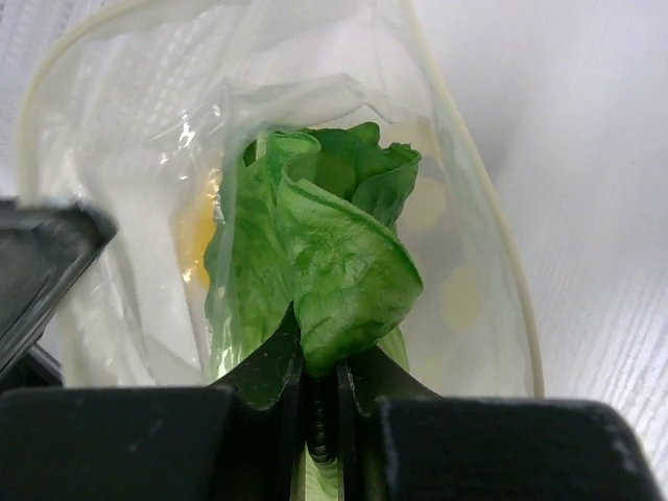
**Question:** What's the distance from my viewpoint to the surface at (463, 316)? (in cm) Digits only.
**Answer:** 24.4

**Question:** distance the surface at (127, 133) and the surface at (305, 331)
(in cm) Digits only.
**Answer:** 37.8

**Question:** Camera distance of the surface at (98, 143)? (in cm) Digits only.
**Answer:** 40.5

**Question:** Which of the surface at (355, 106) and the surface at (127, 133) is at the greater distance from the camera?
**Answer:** surface at (127, 133)

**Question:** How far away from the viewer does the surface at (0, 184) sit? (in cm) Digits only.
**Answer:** 48.5

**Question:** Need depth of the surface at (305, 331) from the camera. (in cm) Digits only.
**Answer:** 9.2

